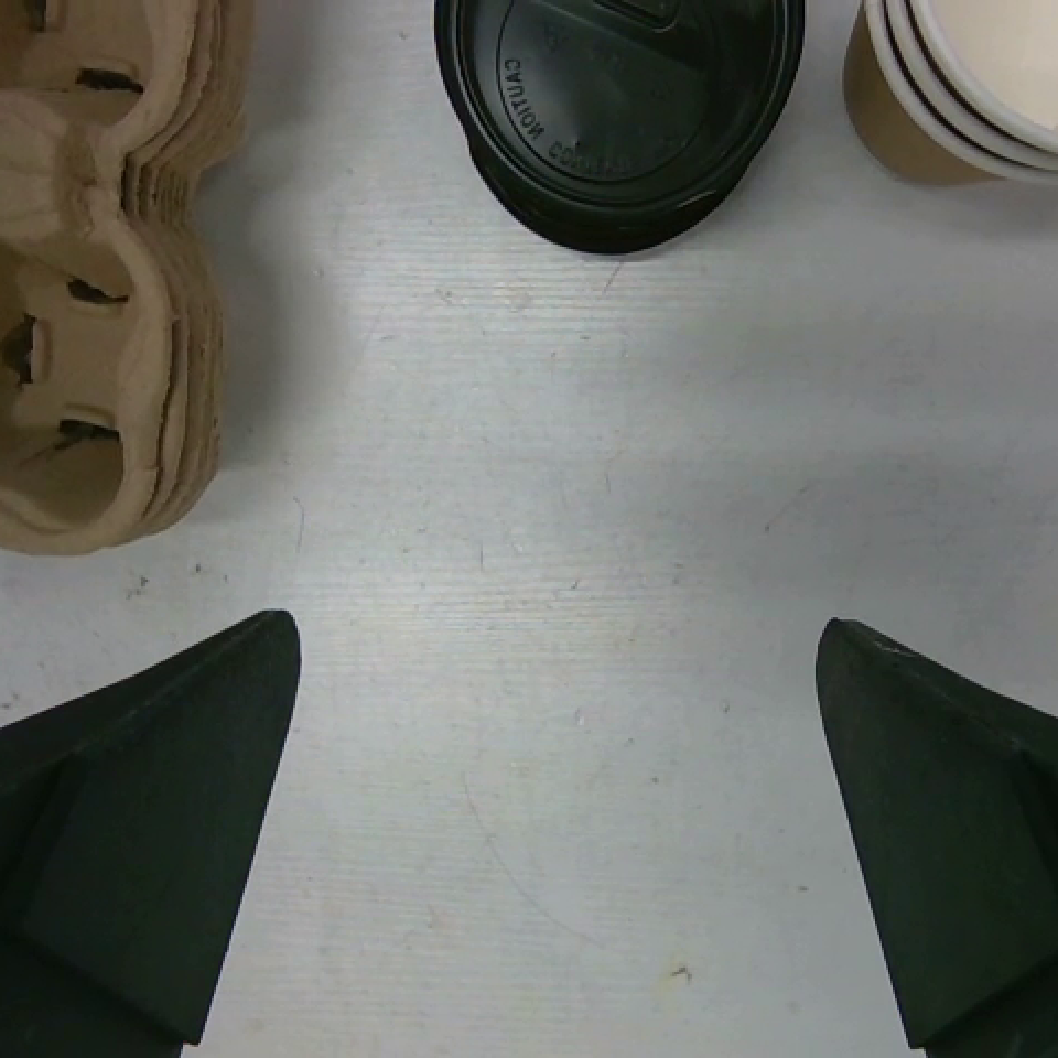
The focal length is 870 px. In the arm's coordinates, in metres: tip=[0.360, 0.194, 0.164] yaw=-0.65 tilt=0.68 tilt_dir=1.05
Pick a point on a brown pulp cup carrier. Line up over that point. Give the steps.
Brown pulp cup carrier: pixel (49, 314)
Spot straight below the gripper: (608, 490)
Error right in the picture ≈ -0.180 m
Error up in the picture ≈ 0.059 m
Picture right, in the arm's axes = (cos(yaw), sin(yaw)) = (cos(-0.65), sin(-0.65)) = (0.796, -0.605)
Picture up, in the arm's axes = (-sin(yaw), cos(yaw)) = (0.605, 0.796)
Move = error right * picture right + error up * picture up = -0.180 * (0.796, -0.605) + 0.059 * (0.605, 0.796) = (-0.108, 0.156) m
Goal = tip + move = (0.360, 0.194) + (-0.108, 0.156) = (0.252, 0.350) m
Length of the move = sqrt((-0.108)^2 + 0.156^2) = 0.190 m
Lined up before the move (within 0.02 m)? 0.190 >= 0.02, so no
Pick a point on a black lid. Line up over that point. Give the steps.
Black lid: pixel (616, 115)
Spot straight below the gripper: (608, 490)
Error right in the picture ≈ 0.003 m
Error up in the picture ≈ 0.110 m
Picture right, in the arm's axes = (cos(yaw), sin(yaw)) = (cos(-0.65), sin(-0.65)) = (0.796, -0.605)
Picture up, in the arm's axes = (-sin(yaw), cos(yaw)) = (0.605, 0.796)
Move = error right * picture right + error up * picture up = 0.003 * (0.796, -0.605) + 0.110 * (0.605, 0.796) = (0.069, 0.086) m
Goal = tip + move = (0.360, 0.194) + (0.069, 0.086) = (0.429, 0.280) m
Length of the move = sqrt(0.069^2 + 0.086^2) = 0.110 m
Lined up before the move (within 0.02 m)? 0.110 >= 0.02, so no
